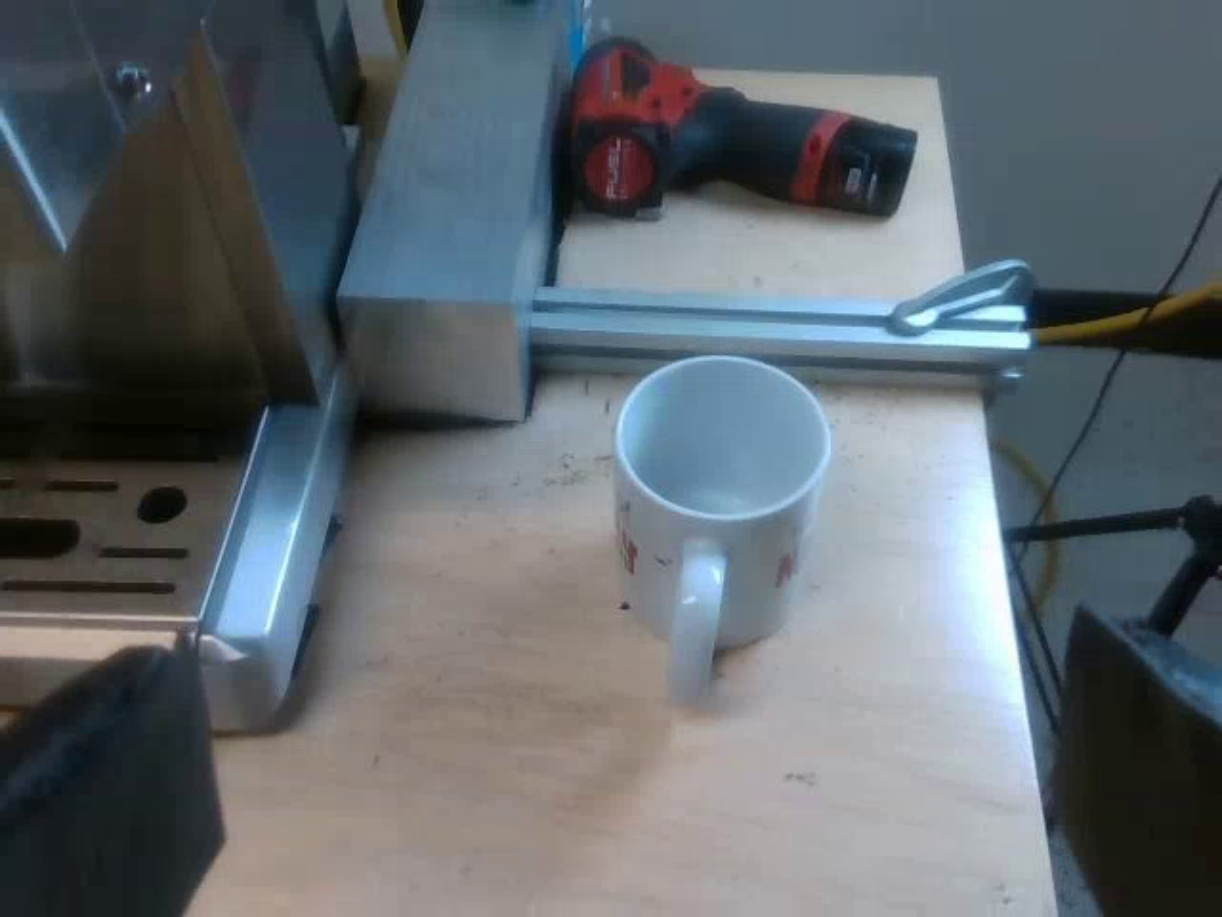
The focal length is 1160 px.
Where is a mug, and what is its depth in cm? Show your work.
Location: (722, 497)
Endpoints: (720, 356), (727, 648)
Apparent span = √((727 − 720)² + (648 − 356)²) = 292 px
True span ≈ 12.0 cm
Distance = focal length × true span ÷ apparent span = 1160 × 12.0 ÷ 292 = 47.7 cm
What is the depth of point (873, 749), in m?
0.46
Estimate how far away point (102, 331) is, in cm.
47.9
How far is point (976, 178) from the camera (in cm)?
116.8
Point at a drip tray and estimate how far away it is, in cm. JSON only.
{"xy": [115, 535], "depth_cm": 45.5}
